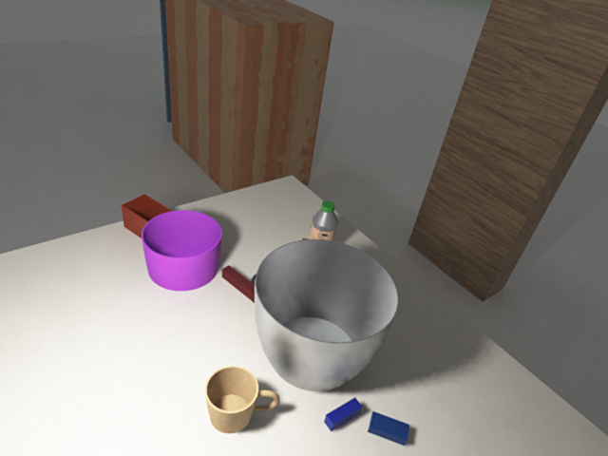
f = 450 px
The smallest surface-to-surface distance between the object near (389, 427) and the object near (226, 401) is 6.0 inches.
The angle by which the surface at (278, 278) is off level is 82 degrees.
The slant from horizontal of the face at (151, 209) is 90 degrees.
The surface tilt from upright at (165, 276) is 4 degrees.
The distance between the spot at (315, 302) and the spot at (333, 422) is 9.9 inches.
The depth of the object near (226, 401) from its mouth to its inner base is 2.7 inches.
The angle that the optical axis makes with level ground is 37 degrees.
